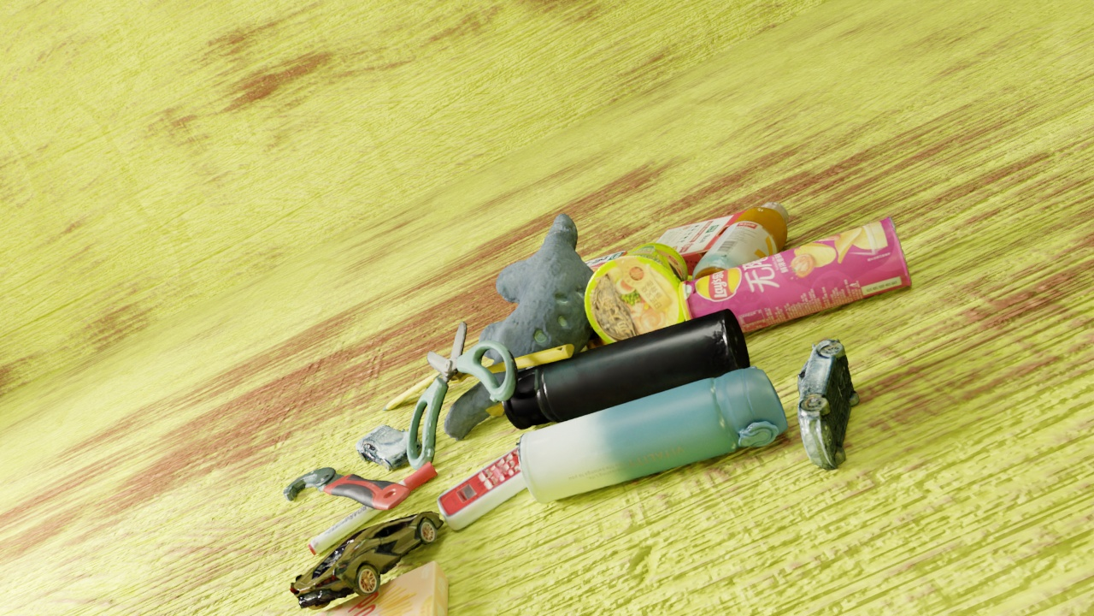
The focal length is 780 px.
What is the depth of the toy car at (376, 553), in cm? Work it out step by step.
Opposite edges: (305, 608), (430, 511)
Real size across the line of sight ≈ 13.6 cm
Size in the image = √((430 − 305)² + (608 − 511)²) = 158 px
Depth = focal length × real size / size in the image = 780 × 13.6 / 158 = 67.1 cm
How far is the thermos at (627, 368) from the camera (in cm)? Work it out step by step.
Opposite edges: (504, 407), (744, 336)
Real size across the line of sight ≈ 24.9 cm
Size in the image = √((744 − 504)² + (407 − 336)²) = 250 px
Depth = focal length × real size / size in the image = 780 × 24.9 / 250 = 77.7 cm
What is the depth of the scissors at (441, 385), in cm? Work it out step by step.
Opposite edges: (406, 449), (515, 362)
Real size across the line of sight ≈ 14.8 cm
Size in the image = √((515 − 406)² + (449 − 362)²) = 139 px
Depth = focal length × real size / size in the image = 780 × 14.8 / 139 = 83.1 cm
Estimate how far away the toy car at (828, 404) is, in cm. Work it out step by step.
Opposite edges: (827, 339), (827, 470)
Real size across the line of sight ≈ 10.0 cm
Size in the image = 470 − 339 = 131 px
Depth = focal length × real size / size in the image = 780 × 10.0 / 131 = 59.5 cm
